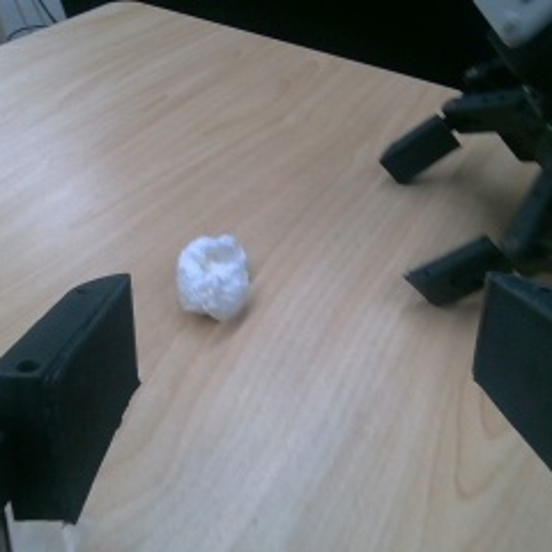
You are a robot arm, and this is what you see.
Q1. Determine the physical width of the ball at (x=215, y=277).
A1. Something like 3.2 centimeters.

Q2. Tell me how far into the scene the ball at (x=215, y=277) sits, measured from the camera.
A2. It's about 21.3 centimeters away.

